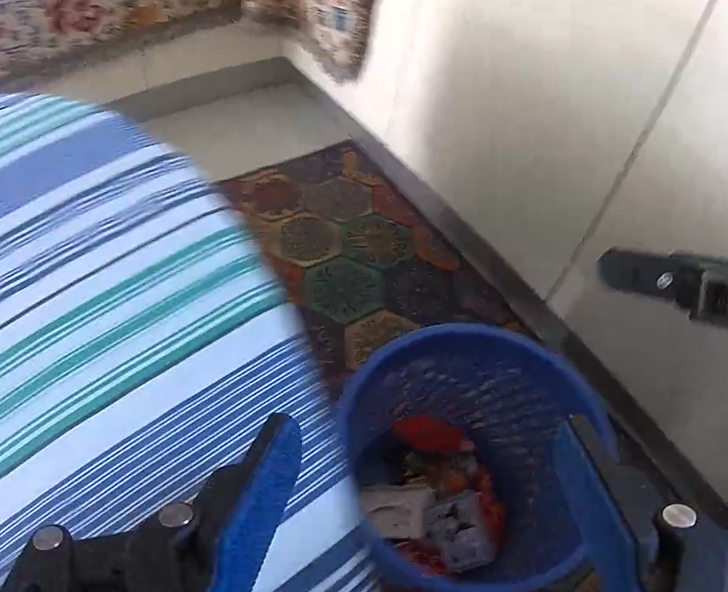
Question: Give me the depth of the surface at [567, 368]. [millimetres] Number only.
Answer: 390

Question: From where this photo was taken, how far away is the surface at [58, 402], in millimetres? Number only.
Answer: 139

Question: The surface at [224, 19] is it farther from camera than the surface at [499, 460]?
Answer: Yes.

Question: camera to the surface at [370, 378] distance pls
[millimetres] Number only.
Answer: 410

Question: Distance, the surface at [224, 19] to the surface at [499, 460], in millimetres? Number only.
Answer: 1010

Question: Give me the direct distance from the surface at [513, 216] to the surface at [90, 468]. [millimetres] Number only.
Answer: 618

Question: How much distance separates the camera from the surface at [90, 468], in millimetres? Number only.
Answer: 127

